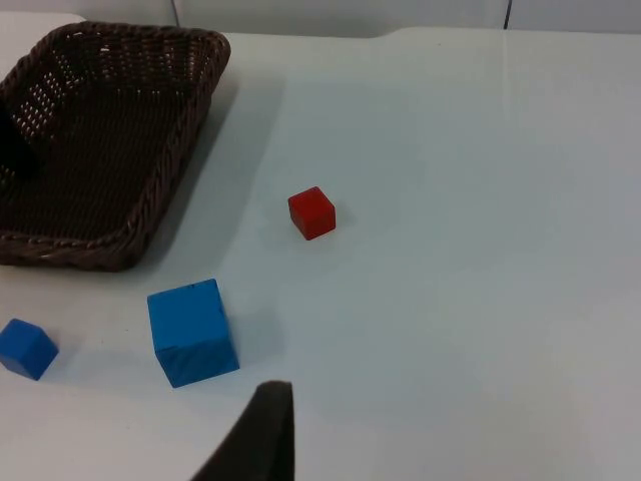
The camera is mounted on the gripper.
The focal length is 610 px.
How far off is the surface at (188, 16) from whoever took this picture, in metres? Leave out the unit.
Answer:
0.762
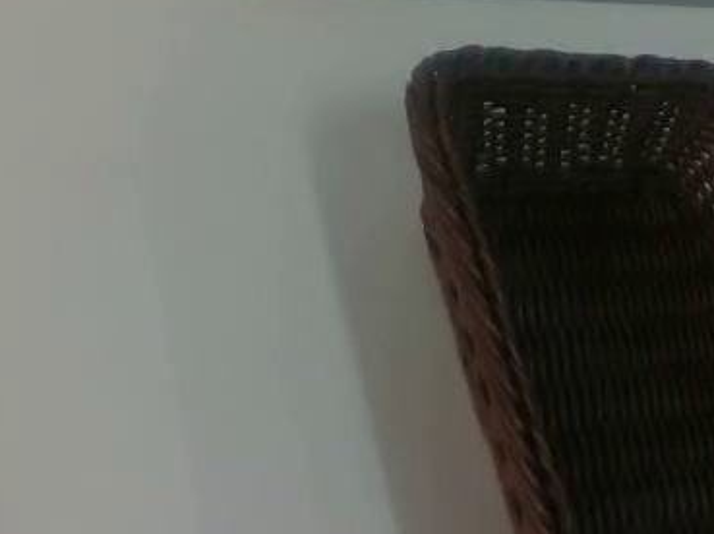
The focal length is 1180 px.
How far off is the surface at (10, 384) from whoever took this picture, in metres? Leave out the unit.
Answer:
0.439
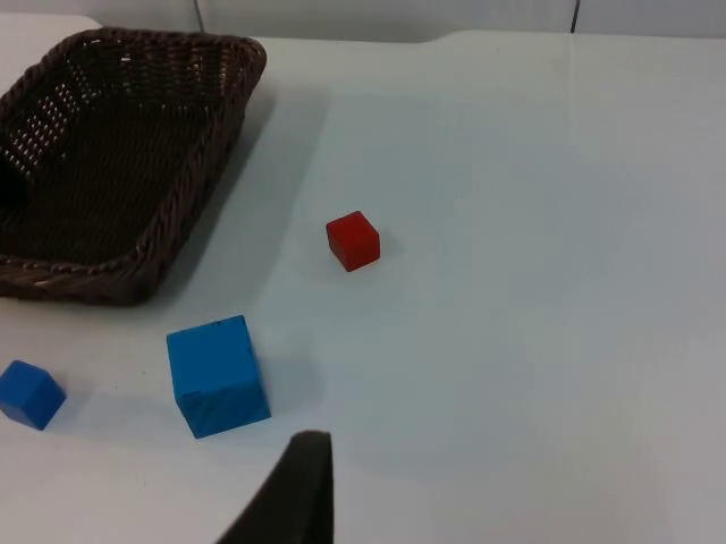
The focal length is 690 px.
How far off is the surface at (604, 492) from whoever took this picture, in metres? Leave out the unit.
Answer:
0.397
